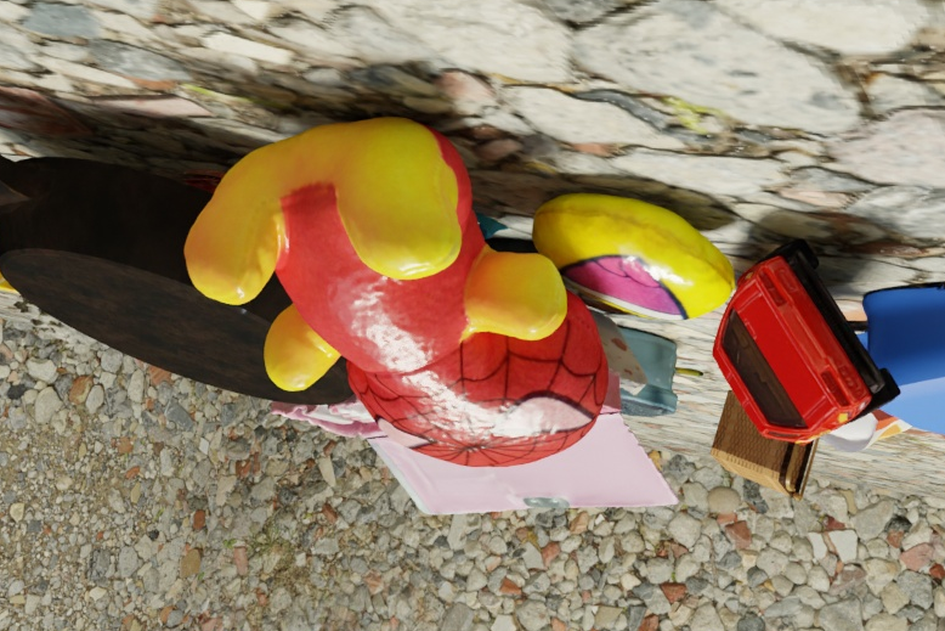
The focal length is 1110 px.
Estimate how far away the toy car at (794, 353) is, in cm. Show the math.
Edges: (751, 266), (851, 423)
Physical size ≈ 9.1 cm
Size in pixels = √((851 − 751)² + (423 − 266)²) = 186 px
Distance from the camera = focal length × physical size ÷ size in pixels = 1110 × 9.1 ÷ 186 = 54.3 cm
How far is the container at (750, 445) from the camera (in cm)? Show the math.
Edges: (717, 425), (811, 468)
Physical size ≈ 7.5 cm
Size in pixels = √((811 − 717)² + (468 − 425)²) = 103 px
Distance from the camera = focal length × physical size ÷ size in pixels = 1110 × 7.5 ÷ 103 = 80.8 cm
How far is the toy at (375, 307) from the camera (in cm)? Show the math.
Edges: (263, 147), (533, 463)
Physical size ≈ 18.3 cm
Size in pixels = √((533 − 263)² + (463 − 147)²) = 416 px
Distance from the camera = focal length × physical size ÷ size in pixels = 1110 × 18.3 ÷ 416 = 48.8 cm
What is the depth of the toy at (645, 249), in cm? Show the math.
Edges: (533, 220), (734, 288)
Physical size ≈ 9.5 cm
Size in pixels = √((734 − 533)² + (288 − 220)²) = 212 px
Distance from the camera = focal length × physical size ÷ size in pixels = 1110 × 9.5 ÷ 212 = 49.7 cm
